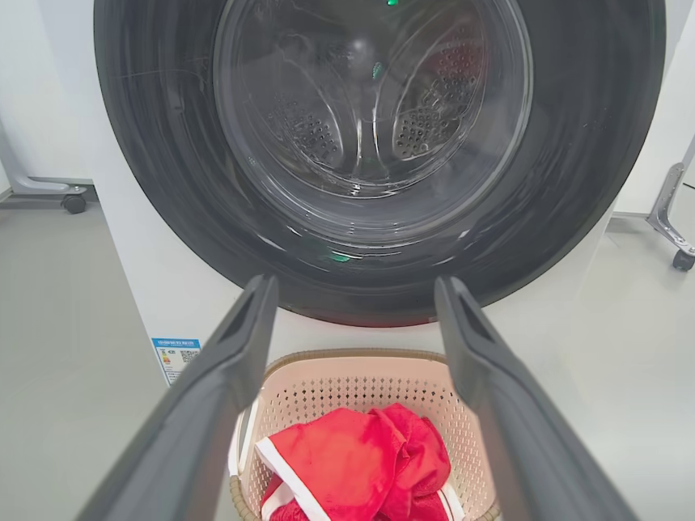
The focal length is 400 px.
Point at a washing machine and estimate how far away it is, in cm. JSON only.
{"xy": [362, 103], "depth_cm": 40.8}
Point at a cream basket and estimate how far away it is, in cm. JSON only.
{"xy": [358, 380], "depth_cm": 54.1}
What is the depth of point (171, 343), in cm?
54.0
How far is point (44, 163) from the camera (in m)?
1.009
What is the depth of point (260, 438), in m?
0.456
